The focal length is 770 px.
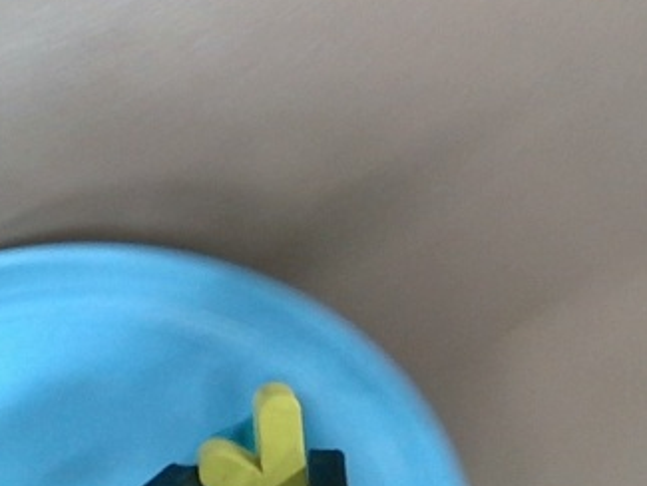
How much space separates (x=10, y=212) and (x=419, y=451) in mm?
120

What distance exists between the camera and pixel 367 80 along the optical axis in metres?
0.20

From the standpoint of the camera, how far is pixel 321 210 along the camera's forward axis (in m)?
0.20

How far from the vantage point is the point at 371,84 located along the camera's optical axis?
0.20m

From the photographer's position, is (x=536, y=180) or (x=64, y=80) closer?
(x=64, y=80)

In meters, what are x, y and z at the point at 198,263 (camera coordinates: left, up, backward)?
(0.029, -0.005, -0.177)

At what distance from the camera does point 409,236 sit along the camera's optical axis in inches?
8.33

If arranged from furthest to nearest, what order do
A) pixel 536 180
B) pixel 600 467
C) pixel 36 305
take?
pixel 600 467, pixel 536 180, pixel 36 305

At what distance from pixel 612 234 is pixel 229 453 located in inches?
5.32

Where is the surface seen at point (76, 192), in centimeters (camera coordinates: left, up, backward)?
(6.0, 1.3, -18.6)

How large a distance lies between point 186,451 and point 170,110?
0.09 metres

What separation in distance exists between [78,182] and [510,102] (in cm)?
11.7

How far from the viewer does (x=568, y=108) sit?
217mm

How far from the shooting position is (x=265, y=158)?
0.20m

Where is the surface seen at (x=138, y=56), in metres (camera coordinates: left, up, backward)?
(0.045, 0.046, -0.185)

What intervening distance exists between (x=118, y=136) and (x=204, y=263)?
3.9cm

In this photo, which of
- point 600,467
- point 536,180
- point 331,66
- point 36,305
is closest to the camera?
point 36,305

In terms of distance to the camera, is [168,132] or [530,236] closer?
[168,132]

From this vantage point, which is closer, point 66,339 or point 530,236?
point 66,339

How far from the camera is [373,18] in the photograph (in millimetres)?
198

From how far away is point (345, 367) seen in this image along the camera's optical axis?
0.648 feet

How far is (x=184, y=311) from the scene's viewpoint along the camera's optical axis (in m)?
0.19
